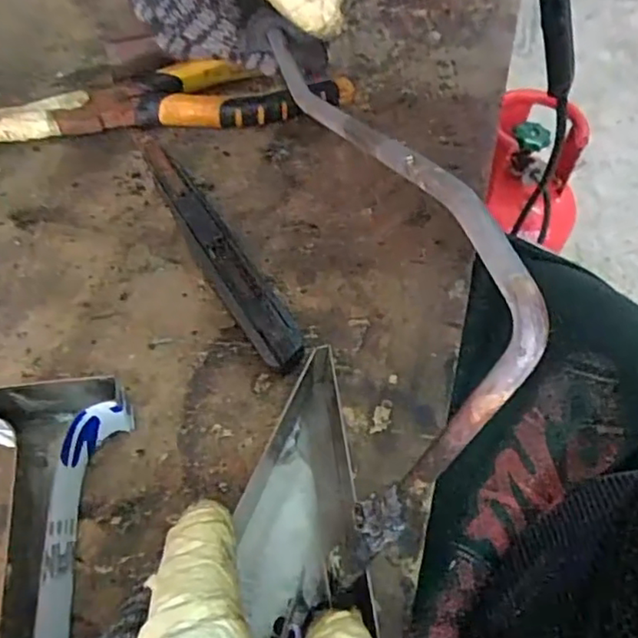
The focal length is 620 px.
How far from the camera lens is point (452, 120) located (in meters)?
0.34

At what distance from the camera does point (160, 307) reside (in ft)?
0.85

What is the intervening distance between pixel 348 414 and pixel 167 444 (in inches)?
2.65

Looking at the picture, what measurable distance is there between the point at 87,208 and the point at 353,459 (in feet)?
0.56

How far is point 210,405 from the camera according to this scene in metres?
0.23

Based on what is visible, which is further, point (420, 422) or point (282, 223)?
point (282, 223)

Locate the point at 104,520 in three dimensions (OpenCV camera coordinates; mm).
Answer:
(-72, 68, 207)

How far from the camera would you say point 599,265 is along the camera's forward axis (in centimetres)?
132.2

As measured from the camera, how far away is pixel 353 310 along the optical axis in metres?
0.26

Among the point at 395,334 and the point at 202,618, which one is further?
the point at 395,334

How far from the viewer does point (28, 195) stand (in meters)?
0.29

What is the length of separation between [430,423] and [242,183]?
0.15 m

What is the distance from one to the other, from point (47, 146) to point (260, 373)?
0.564ft

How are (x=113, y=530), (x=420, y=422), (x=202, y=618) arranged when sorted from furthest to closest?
(x=420, y=422) > (x=113, y=530) > (x=202, y=618)

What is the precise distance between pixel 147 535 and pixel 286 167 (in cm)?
18.7

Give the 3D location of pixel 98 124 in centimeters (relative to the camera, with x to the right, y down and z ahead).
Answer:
(-11.1, -9.7, 31.5)

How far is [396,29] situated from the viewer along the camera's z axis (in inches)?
15.28

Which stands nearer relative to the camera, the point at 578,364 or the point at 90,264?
the point at 90,264

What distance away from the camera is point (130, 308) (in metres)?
0.26

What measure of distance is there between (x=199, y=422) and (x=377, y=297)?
0.09 meters

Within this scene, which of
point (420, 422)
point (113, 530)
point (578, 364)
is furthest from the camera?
point (578, 364)

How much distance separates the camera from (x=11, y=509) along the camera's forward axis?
0.21 m

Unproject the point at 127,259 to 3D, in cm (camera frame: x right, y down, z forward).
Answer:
(-8.4, -2.6, 27.3)
